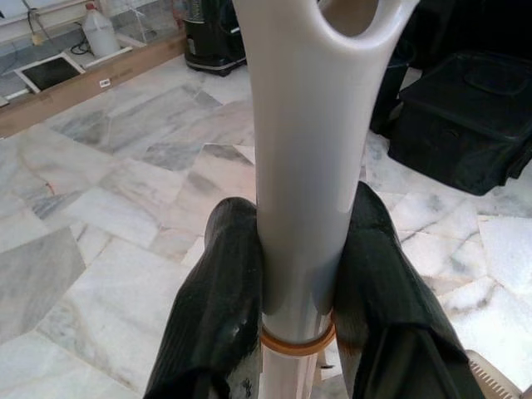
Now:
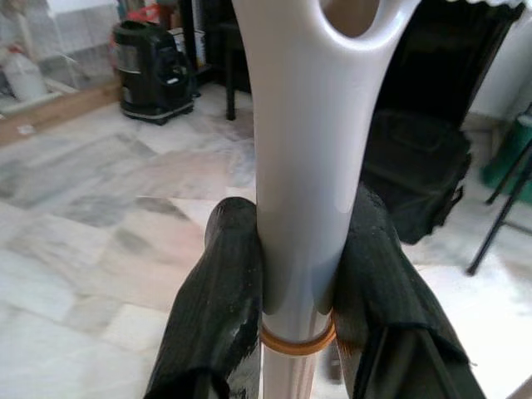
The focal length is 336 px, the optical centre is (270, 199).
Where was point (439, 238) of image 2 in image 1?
[512, 190]
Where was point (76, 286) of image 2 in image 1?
[157, 220]
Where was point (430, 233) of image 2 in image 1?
[502, 183]
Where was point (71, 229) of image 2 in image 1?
[150, 172]
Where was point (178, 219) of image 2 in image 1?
[242, 165]
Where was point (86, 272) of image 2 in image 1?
[164, 208]
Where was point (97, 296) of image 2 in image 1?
[175, 229]
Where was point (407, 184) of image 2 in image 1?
[480, 129]
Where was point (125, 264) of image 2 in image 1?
[198, 203]
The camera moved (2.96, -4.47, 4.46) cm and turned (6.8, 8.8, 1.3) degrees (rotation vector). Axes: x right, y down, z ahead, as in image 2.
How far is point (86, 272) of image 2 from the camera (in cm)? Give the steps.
Match in image 1: (164, 208)
Lens distortion: small
Without the rotation = (164, 208) rotated by (-6.8, -8.8, -1.3) degrees = (103, 253)
Disparity in y = 253 − 272 = -19 px
Pixels from centre = 253 − 199 = 54 px
Depth = (focal length × move down − pixels from centre × move ahead) / disparity = (336 × (-4.47) − 54 × 4.46) / (-19) = (-1501.92 − 240.84) / (-19) = -1742.76 / (-19) = 91.7 cm
